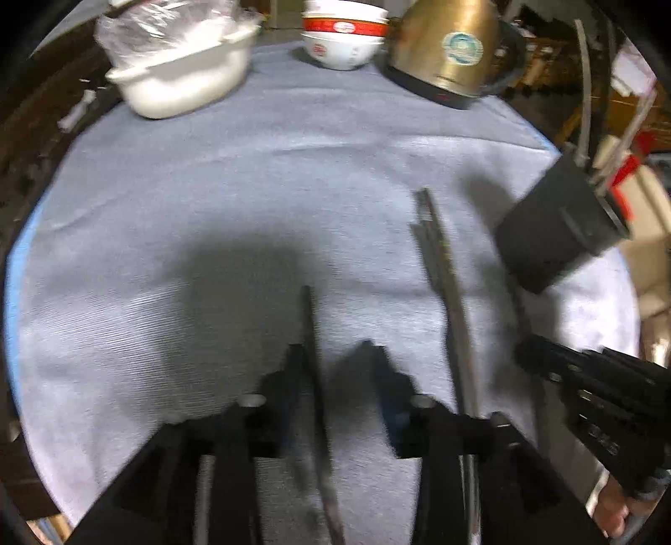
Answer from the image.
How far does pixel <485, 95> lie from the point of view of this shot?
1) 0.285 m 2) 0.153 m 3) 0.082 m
1
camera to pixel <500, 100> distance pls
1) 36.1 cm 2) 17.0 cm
1
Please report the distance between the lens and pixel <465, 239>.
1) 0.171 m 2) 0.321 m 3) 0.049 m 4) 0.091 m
1
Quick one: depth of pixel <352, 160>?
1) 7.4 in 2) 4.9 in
1
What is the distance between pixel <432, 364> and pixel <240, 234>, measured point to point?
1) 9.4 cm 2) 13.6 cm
2
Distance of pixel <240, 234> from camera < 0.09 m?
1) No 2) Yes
1
